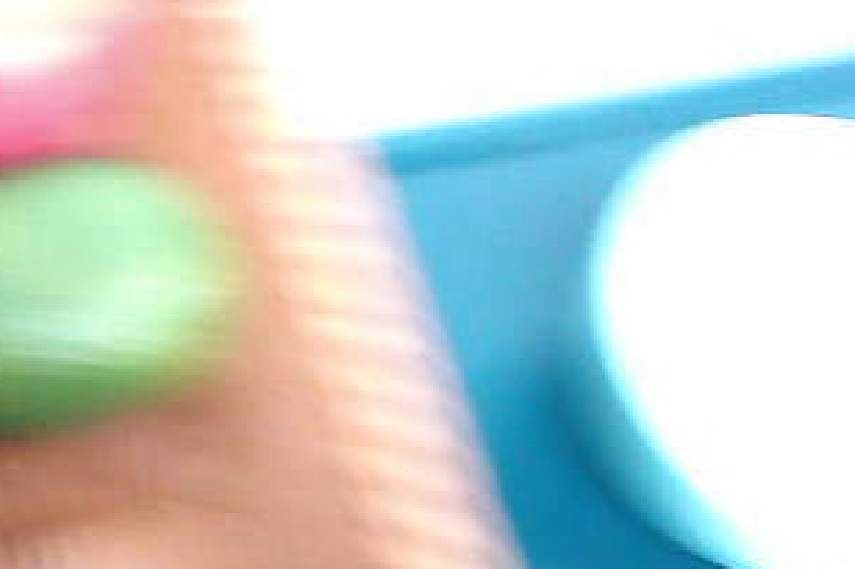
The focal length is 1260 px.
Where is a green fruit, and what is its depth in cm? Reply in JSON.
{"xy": [48, 298], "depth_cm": 25.2}
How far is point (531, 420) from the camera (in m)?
0.33
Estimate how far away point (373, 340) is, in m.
0.26
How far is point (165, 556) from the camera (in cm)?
28.7
